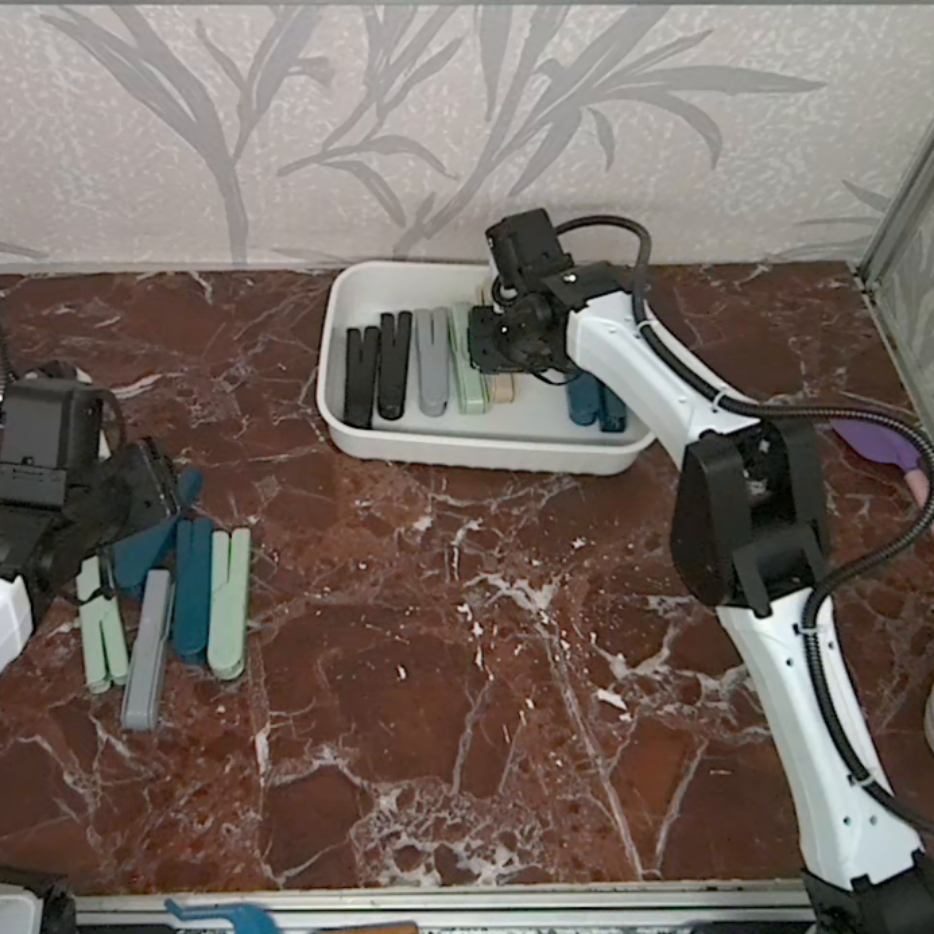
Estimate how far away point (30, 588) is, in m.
0.568
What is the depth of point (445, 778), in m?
0.848
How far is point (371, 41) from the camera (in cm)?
103.8
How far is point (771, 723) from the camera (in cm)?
70.8
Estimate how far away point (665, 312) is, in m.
1.207
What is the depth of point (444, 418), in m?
1.087
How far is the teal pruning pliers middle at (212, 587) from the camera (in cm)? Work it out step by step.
Edge pixels: (209, 652), (214, 522)
Physical size: about 12.8 cm
Size in the image = sqrt((214 - 209)^2 + (652 - 522)^2) = 130 px
Focal length: about 990 px
Depth = focal length * physical size / size in the image = 990 * 12.8 / 130 = 97.5 cm
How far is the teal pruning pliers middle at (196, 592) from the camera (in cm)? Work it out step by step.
Edge pixels: (196, 519), (196, 666)
Physical size: about 14.2 cm
Size in the image = 666 - 519 = 147 px
Depth = focal length * physical size / size in the image = 990 * 14.2 / 147 = 95.6 cm
